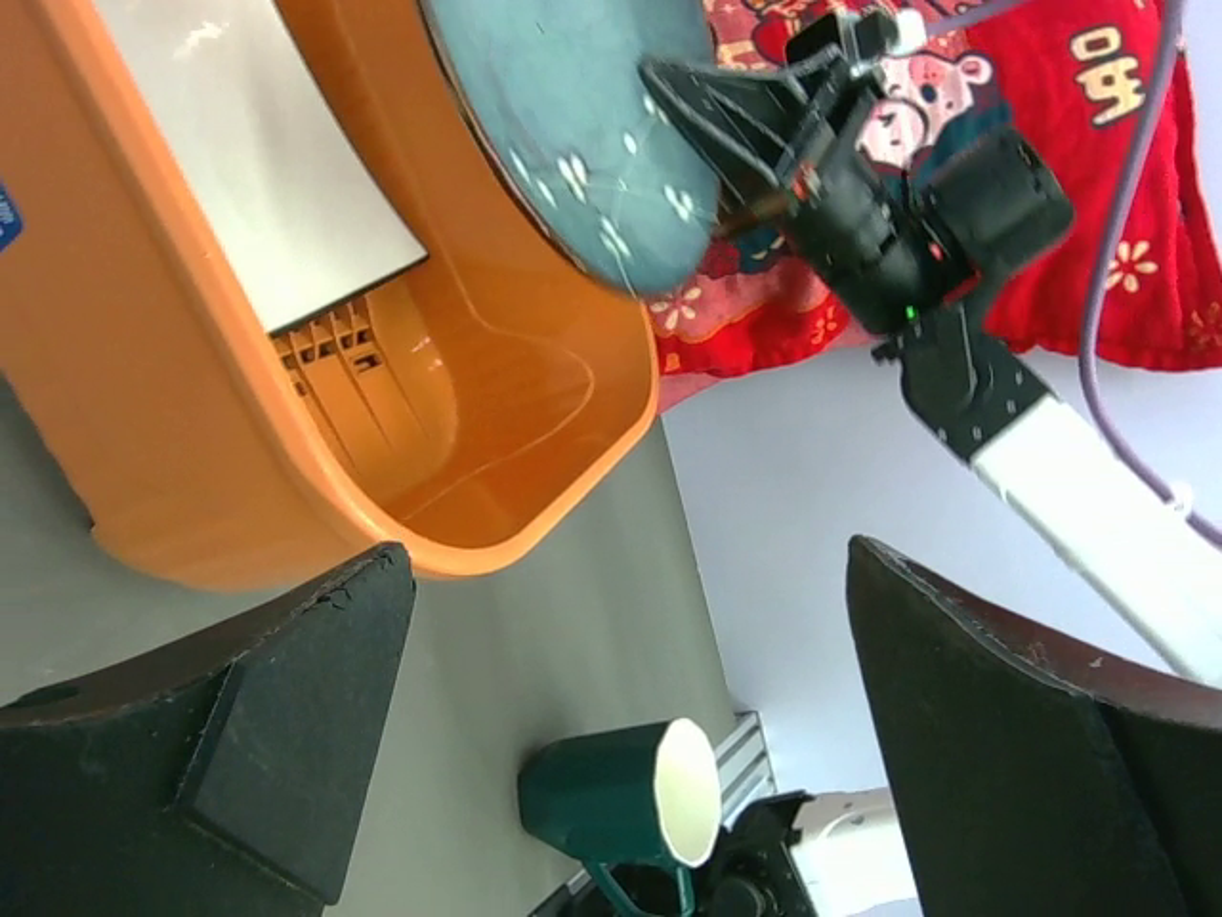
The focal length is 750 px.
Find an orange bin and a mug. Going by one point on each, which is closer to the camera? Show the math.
Orange bin: pixel (443, 411), depth ≈ 48.0 cm
Mug: pixel (621, 797), depth ≈ 43.4 cm
Depths: 43.4 < 48.0
Closer to the camera: mug
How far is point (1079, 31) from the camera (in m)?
0.579
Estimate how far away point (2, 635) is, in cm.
27.2
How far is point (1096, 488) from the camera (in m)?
0.375
